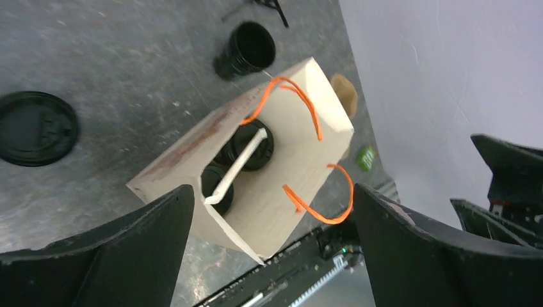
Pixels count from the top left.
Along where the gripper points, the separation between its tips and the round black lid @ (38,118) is 18 cm.
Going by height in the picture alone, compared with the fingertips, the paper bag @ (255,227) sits lower.
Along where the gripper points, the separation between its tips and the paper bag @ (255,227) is 6 cm.
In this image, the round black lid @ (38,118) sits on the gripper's left.
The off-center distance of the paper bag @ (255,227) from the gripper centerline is 2 cm to the left.
